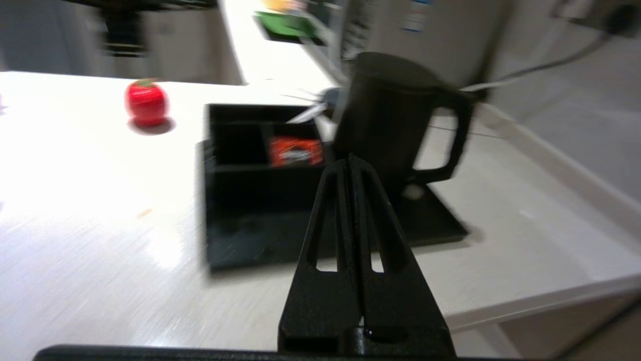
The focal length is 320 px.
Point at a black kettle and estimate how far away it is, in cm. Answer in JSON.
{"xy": [394, 93], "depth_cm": 37.7}
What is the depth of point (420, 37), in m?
0.703
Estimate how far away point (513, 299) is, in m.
0.384
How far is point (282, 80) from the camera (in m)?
0.777
